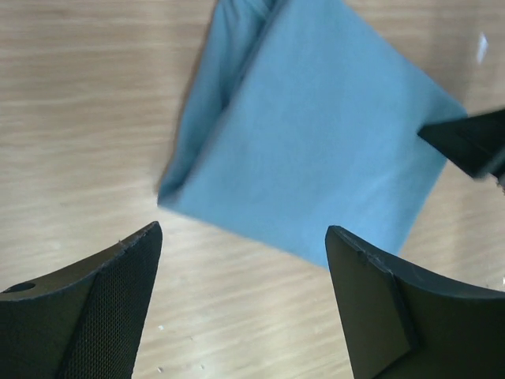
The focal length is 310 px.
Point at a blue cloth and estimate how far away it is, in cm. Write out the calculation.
Pixel: (305, 110)
Edges: (271, 244), (357, 15)
Size in the image = √((357 - 271)² + (244 - 15)²) = 245 px
Real size ≈ 22.7 cm
Depth = focal length × real size / size in the image = 310 × 22.7 / 245 = 28.7 cm
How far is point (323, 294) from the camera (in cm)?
37.5
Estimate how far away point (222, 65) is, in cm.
25.6
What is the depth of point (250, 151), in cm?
27.1
